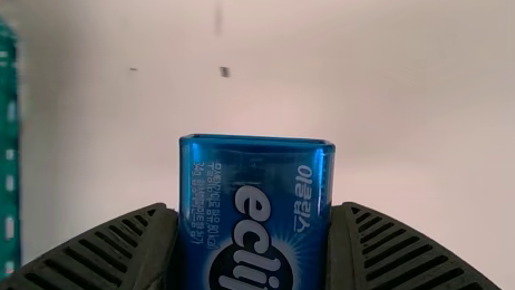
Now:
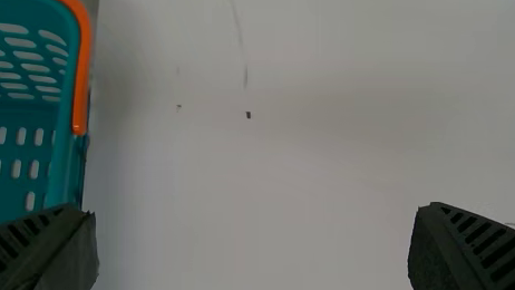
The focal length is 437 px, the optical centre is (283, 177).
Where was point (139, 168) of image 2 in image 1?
[86, 159]
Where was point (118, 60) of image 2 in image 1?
[49, 14]
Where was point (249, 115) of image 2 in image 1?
[225, 72]
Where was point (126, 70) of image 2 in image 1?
[60, 27]
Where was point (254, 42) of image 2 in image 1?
out of view
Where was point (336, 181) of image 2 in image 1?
[347, 157]
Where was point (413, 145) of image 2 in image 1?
[458, 98]
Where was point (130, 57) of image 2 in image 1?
[65, 8]
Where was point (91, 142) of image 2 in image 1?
[25, 128]
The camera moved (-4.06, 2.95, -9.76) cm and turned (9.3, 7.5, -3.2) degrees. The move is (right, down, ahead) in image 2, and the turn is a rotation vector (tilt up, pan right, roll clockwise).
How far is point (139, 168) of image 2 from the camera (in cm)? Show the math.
In image 1: (86, 159)
Lens distortion: small
Without the rotation = (86, 159) rotated by (-9.3, -7.5, 3.2) degrees = (11, 218)
Shift in x = 11 − 139 = -128 px
Pixels from centre = 11 − 283 = -272 px
Depth = (focal length × move right − pixels from centre × move ahead) ÷ shift = (437 × (-4.06) − (-272) × (-9.76)) ÷ (-128) = (-1774.22 − 2654.72) ÷ (-128) = -4428.94 ÷ (-128) = 34.6 cm
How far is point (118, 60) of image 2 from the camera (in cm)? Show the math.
In image 1: (49, 14)
Lens distortion: small
Without the rotation = (49, 14) rotated by (-9.3, -7.5, 3.2) degrees = (-8, 67)
Shift in x = -8 − 118 = -126 px
Pixels from centre = -8 − 283 = -291 px
Depth = (focal length × move right − pixels from centre × move ahead) ÷ shift = (437 × (-4.06) − (-291) × (-9.76)) ÷ (-126) = (-1774.22 − 2840.16) ÷ (-126) = -4614.38 ÷ (-126) = 36.6 cm
